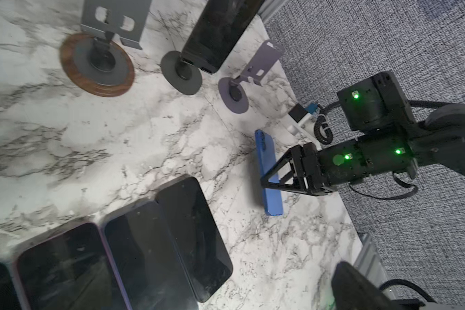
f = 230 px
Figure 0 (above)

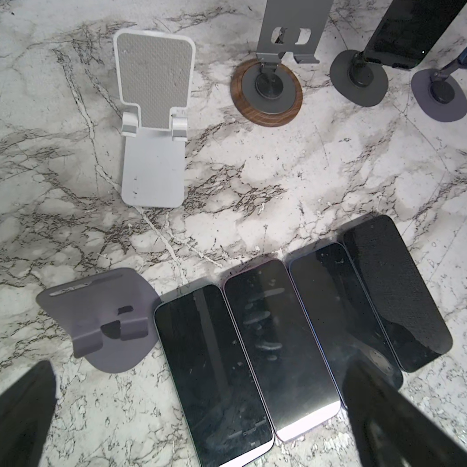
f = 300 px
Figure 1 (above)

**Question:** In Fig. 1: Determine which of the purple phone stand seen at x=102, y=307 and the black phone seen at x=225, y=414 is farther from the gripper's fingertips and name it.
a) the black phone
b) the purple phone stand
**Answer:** a) the black phone

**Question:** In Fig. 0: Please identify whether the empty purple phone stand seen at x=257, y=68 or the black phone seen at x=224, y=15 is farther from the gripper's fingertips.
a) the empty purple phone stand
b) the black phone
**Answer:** a) the empty purple phone stand

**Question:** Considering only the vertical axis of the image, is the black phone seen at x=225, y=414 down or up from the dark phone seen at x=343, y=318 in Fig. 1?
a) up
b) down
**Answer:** b) down

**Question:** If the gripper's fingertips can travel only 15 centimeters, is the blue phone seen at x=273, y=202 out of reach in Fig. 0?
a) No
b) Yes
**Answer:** b) Yes

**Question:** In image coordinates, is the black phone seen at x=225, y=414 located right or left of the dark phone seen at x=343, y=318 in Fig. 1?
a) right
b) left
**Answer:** b) left

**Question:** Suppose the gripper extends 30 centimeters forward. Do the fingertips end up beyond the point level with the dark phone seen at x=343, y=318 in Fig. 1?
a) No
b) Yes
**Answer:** b) Yes

